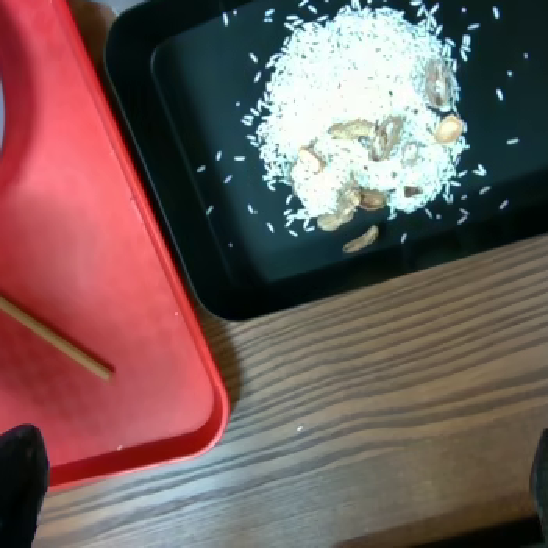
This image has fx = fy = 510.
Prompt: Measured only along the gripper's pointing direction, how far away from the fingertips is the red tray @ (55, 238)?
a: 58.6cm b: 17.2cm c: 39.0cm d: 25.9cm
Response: d

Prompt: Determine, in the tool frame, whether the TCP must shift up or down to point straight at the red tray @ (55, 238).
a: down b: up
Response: a

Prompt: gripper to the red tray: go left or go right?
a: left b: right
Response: a

